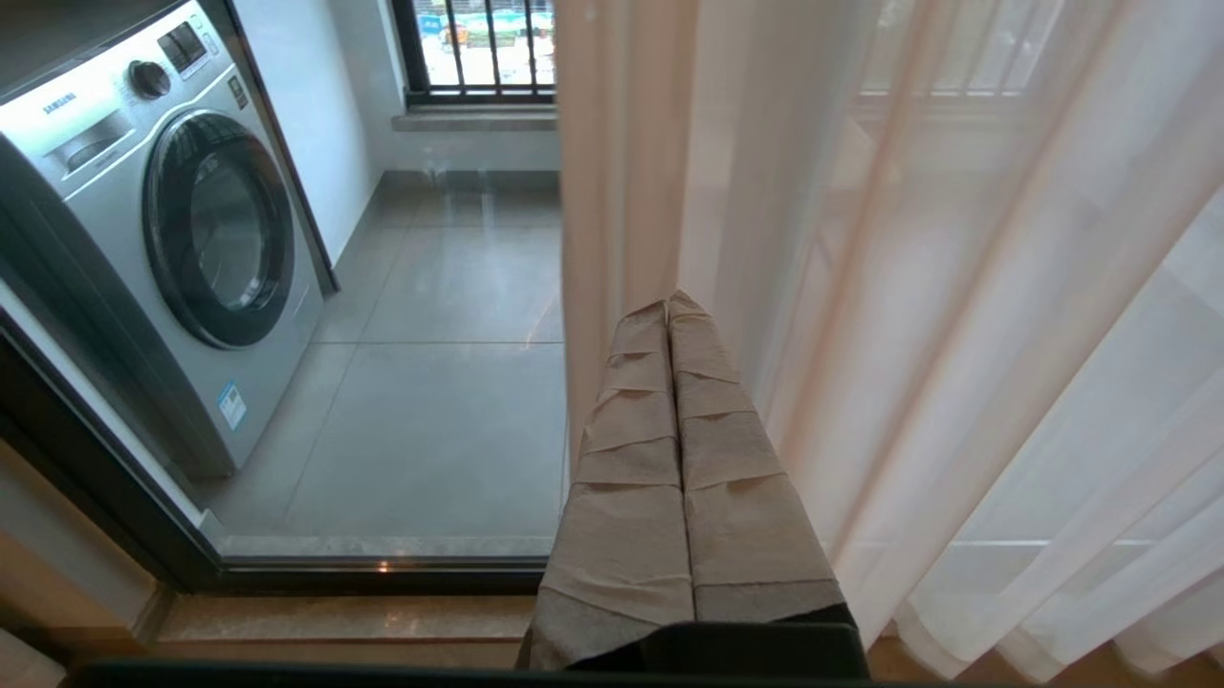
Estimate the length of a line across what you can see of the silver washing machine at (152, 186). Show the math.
Real size: about 73.3 cm
Edge pixels: (84, 55), (271, 414)
Size in the image = sqrt((271 - 84)^2 + (414 - 55)^2) = 405 px
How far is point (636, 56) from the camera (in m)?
0.332
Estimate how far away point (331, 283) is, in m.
1.645
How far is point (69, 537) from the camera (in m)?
0.918
